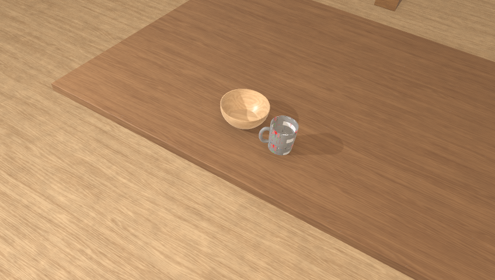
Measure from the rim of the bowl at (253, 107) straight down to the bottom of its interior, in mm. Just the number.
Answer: 56
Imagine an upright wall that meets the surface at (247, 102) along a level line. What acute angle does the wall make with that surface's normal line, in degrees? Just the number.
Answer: 52
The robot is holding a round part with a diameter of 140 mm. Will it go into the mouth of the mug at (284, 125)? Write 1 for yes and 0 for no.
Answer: 0
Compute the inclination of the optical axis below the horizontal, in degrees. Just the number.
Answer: 46
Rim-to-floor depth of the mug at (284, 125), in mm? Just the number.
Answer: 78
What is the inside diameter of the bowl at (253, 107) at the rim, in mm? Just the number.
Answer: 141
